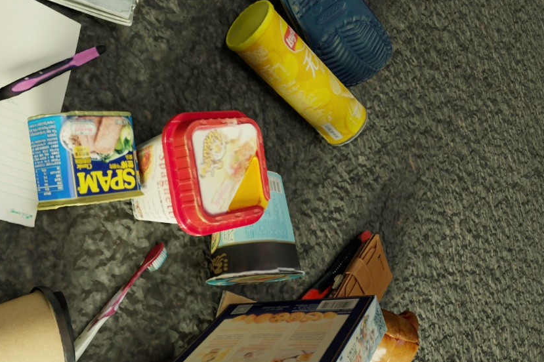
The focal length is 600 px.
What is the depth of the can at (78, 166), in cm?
56.3
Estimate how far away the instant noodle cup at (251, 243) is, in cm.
68.9
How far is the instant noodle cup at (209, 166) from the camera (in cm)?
61.4
